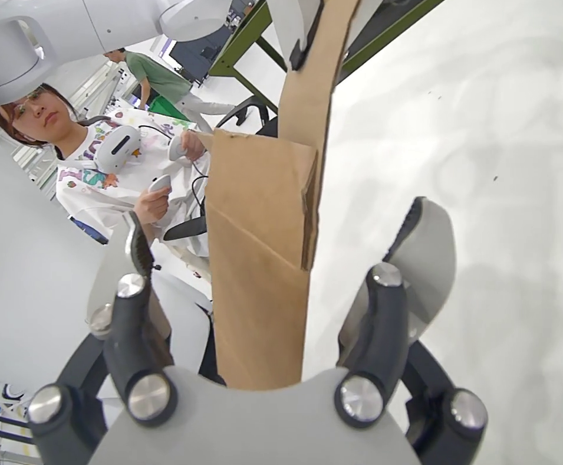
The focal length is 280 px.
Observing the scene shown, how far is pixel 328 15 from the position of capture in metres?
0.08

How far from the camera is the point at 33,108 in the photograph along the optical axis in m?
0.65

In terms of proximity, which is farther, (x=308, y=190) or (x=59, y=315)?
(x=59, y=315)

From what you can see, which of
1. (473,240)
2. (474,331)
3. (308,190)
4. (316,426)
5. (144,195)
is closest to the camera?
(316,426)

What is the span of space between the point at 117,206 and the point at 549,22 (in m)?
0.91

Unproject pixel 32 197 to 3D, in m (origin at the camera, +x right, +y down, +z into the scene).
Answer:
(-0.296, -0.040, 0.310)

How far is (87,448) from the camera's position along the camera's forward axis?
2.43 inches

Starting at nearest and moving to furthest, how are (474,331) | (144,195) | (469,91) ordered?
(474,331), (469,91), (144,195)

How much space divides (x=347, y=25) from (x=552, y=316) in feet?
0.77

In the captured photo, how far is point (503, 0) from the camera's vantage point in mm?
312

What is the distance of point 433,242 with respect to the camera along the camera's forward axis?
82mm

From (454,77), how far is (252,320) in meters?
0.39

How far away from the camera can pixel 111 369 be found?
6.7cm

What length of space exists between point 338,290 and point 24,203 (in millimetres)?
376

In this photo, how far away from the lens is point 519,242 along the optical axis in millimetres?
221

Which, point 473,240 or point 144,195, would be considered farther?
point 144,195

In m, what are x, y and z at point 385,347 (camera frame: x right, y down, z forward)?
(0.024, 0.026, 0.067)

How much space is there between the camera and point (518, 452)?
0.576 ft

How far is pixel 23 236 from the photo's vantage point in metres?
0.29

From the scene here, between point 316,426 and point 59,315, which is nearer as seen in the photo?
point 316,426

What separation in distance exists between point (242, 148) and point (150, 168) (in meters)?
0.82

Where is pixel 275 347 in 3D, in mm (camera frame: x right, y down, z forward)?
(-3, 44, 113)

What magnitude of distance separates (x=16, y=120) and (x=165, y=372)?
0.96 metres
